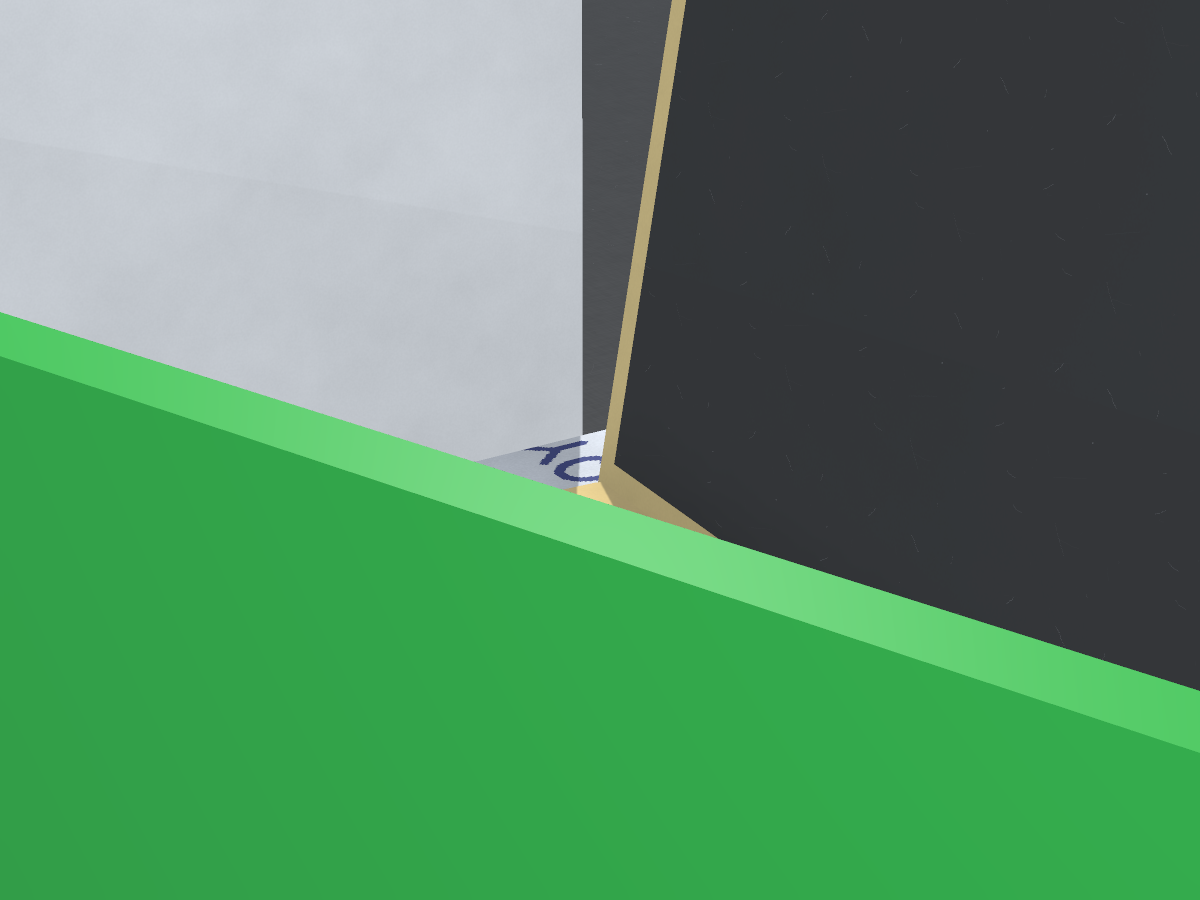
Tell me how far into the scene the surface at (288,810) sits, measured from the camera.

35.8 centimeters

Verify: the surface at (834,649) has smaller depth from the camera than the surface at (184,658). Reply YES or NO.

YES

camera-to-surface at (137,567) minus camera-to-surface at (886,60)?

-34.1 centimeters

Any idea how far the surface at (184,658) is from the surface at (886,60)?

39.2 centimeters

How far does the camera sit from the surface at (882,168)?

70.6 centimeters

